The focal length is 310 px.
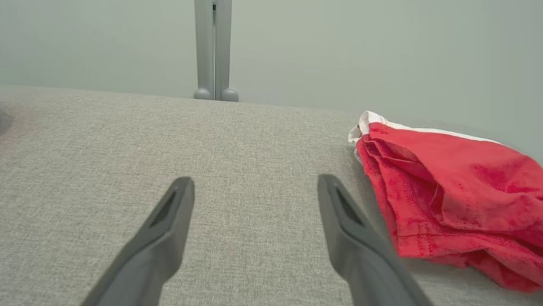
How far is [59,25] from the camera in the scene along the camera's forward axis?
1.887 feet

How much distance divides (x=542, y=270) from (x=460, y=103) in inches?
25.87

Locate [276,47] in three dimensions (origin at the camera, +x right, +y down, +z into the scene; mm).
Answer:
(10, -212, 641)

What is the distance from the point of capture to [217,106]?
0.36 metres

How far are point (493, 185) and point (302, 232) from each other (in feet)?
0.47

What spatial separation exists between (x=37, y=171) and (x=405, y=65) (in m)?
0.68

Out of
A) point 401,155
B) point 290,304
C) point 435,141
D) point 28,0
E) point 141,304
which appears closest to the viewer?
point 141,304

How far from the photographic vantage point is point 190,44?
619 millimetres

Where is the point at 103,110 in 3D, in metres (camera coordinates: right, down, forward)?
(-0.176, -0.044, 0.313)

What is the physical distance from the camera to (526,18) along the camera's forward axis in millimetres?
659

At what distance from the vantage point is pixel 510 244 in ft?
0.59

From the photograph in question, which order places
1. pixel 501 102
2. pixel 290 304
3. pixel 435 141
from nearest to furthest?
pixel 290 304 < pixel 435 141 < pixel 501 102

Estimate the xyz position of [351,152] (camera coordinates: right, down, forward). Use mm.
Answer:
(74, 0, 302)

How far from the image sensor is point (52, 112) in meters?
0.30

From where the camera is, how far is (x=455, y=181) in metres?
0.18

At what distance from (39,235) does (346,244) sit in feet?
0.61

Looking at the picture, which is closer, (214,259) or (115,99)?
(214,259)

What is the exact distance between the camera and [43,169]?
22.1 centimetres

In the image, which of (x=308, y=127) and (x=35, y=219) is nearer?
(x=35, y=219)

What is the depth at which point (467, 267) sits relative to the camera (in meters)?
0.21

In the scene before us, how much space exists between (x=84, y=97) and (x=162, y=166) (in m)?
0.18

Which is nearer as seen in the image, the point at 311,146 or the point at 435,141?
the point at 435,141

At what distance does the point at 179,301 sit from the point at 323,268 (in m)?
0.09
